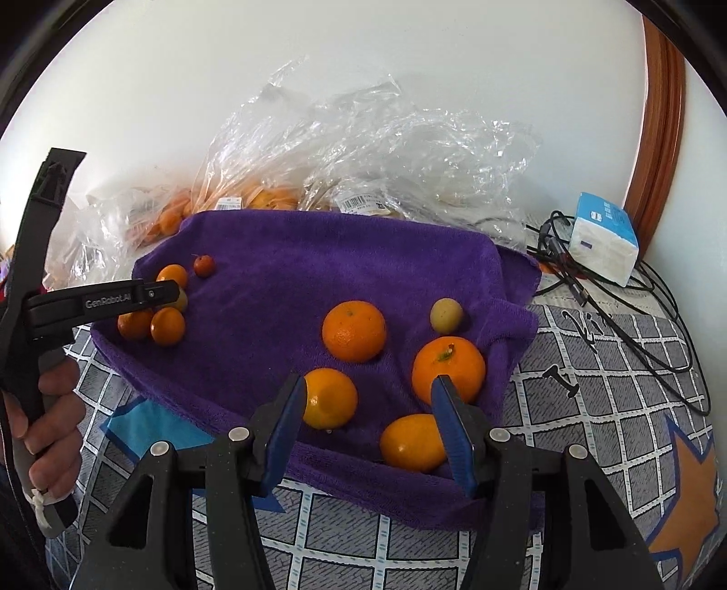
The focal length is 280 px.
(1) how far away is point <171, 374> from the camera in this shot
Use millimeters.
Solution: 172mm
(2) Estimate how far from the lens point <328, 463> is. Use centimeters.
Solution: 10.9cm
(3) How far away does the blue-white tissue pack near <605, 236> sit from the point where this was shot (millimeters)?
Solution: 219mm
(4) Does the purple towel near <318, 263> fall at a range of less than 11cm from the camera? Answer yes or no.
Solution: No
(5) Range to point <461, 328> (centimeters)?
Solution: 18.6cm
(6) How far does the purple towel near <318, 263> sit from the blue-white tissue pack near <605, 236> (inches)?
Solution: 12.2in
